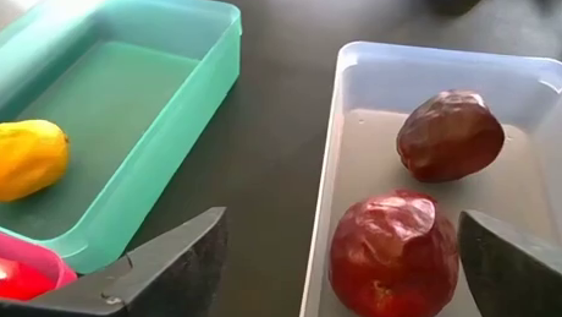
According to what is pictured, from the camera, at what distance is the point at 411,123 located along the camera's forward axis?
288mm

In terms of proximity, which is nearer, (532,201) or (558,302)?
(558,302)

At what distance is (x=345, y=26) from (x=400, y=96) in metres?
0.143

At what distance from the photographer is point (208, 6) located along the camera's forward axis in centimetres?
36.6

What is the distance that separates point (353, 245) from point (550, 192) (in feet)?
0.628

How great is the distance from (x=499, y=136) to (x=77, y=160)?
1.072 ft

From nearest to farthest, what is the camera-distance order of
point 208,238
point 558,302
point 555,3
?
point 558,302 → point 208,238 → point 555,3

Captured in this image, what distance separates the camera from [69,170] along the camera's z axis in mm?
331

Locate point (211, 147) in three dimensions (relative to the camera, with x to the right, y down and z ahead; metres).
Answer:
(-0.058, -0.009, 0.341)

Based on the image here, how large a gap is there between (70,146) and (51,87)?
0.086 meters

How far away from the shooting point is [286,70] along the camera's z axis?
1.315 feet

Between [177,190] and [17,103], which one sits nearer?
[177,190]

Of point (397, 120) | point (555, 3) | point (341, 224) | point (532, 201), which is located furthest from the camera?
point (555, 3)

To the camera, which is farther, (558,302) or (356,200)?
(356,200)

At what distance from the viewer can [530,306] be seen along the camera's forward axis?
0.238 feet

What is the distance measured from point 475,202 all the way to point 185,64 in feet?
0.985

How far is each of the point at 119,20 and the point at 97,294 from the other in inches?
16.29

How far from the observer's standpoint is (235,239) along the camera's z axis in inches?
11.28

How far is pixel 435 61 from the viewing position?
12.29 inches

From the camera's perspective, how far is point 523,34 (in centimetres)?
42.4

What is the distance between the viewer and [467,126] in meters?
0.258

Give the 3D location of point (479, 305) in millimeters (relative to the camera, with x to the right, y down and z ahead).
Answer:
(48, 35, 92)

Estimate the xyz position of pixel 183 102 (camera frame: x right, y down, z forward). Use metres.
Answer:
(-0.072, -0.042, 0.302)
